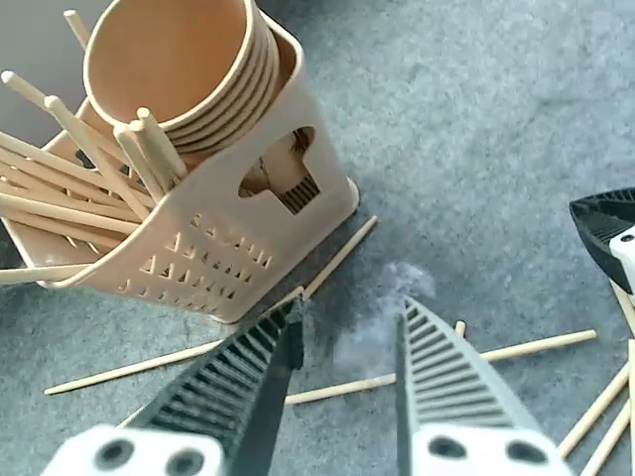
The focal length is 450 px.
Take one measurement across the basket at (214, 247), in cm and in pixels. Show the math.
Real span: about 12.9 cm
Edges: (97, 289), (318, 113)
Apparent span = sqrt((318 - 97)^2 + (289 - 113)^2) = 283 px
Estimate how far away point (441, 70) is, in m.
0.346
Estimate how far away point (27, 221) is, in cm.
20.1
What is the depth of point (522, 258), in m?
0.288
